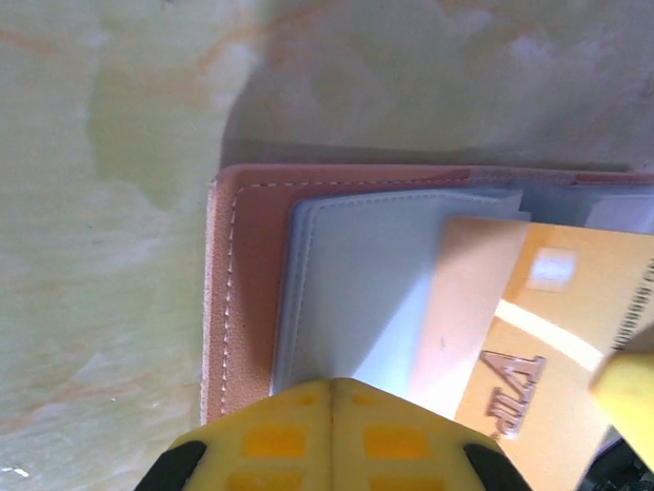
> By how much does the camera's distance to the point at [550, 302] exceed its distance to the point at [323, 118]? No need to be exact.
3cm.
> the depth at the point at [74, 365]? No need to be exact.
7cm.
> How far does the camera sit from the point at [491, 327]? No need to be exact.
10cm.
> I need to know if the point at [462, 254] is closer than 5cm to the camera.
No.
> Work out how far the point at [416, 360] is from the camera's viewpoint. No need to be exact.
10cm.
